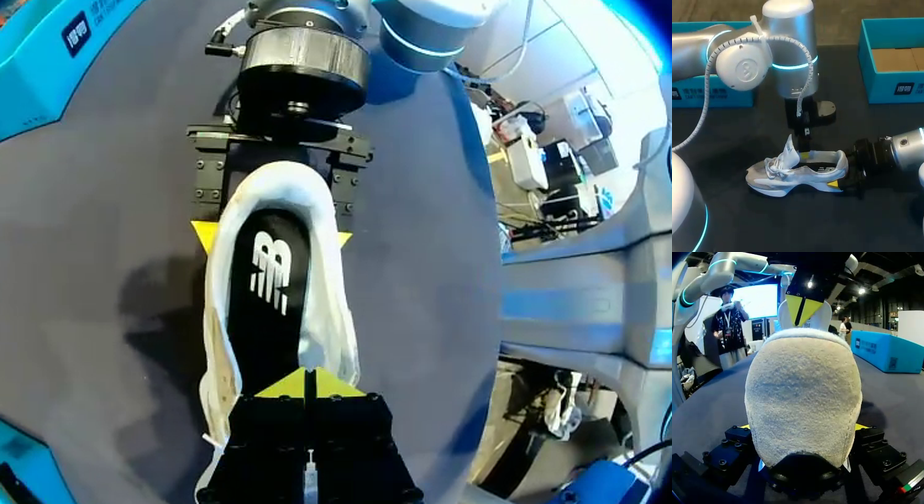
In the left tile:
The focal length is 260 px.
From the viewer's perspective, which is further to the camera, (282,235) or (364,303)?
(364,303)

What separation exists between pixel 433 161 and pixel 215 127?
280 millimetres

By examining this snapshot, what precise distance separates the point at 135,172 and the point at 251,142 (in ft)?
0.448

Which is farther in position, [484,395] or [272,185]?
[484,395]

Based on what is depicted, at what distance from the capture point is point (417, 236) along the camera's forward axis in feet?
0.964

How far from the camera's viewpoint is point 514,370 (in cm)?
151.8

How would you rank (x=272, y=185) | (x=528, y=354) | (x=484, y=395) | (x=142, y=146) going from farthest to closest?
(x=528, y=354), (x=484, y=395), (x=142, y=146), (x=272, y=185)

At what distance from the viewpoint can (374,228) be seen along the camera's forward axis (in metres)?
0.273

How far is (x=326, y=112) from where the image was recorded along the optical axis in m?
0.132

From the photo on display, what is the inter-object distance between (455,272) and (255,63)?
0.309 m

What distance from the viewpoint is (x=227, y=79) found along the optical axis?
236 mm

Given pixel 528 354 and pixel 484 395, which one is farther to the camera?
pixel 528 354

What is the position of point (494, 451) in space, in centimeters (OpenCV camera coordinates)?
(140.7, 162.1, 140.4)

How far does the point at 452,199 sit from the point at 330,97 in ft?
0.882

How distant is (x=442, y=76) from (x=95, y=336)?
2.073 feet

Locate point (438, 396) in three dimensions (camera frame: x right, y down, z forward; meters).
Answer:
(0.135, 0.181, 0.279)

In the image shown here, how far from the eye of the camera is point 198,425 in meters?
0.179

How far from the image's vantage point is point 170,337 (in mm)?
185

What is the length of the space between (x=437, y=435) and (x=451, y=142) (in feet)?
1.386

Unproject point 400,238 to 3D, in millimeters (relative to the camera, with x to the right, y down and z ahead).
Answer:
(72, -16, 284)

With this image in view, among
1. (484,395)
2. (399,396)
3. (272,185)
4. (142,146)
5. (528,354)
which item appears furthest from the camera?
(528,354)

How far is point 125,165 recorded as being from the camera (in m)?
0.185

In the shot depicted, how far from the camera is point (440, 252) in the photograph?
0.999 feet
